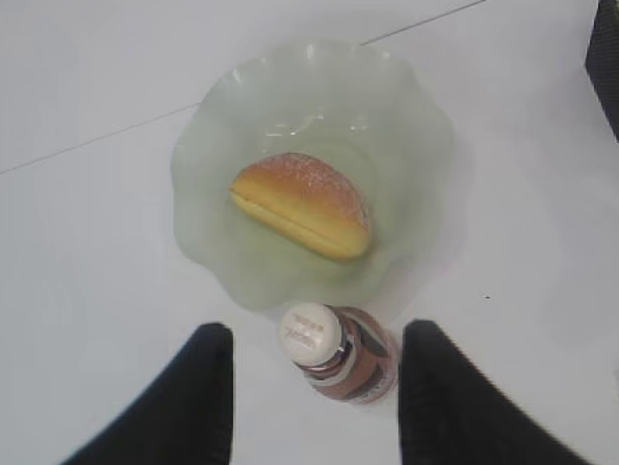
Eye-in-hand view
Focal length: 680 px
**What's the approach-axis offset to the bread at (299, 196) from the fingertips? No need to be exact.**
35 cm.

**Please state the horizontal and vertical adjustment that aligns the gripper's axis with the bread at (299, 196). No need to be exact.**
1 cm to the left, 11 cm down.

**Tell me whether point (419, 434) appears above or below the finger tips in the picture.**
Below.

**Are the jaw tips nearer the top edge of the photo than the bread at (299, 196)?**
No.

